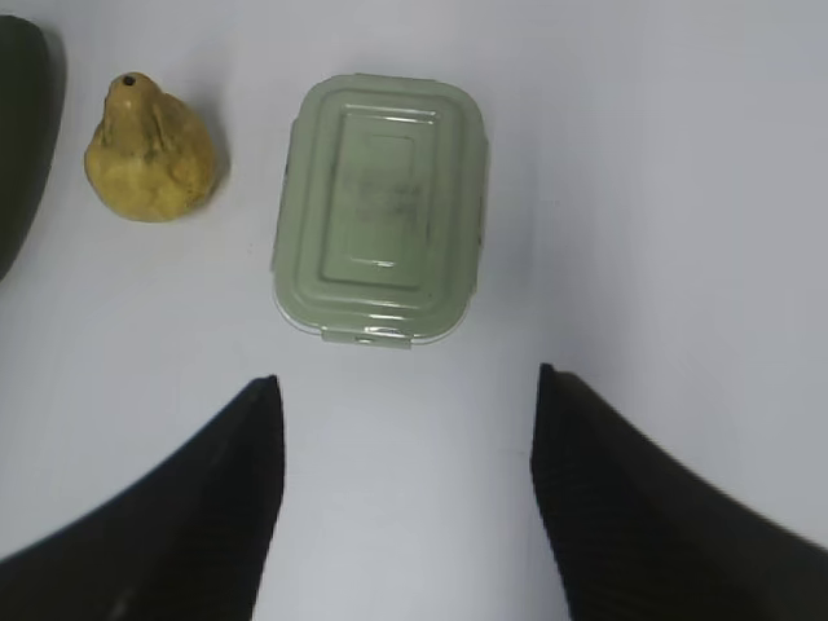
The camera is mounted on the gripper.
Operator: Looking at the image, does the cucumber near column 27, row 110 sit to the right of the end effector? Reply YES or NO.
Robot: NO.
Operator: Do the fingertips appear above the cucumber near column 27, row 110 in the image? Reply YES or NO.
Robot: NO.
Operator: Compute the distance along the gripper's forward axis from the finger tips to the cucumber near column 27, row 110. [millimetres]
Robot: Roughly 296 millimetres ahead of the tips.
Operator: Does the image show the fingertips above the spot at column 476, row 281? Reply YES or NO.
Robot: NO.
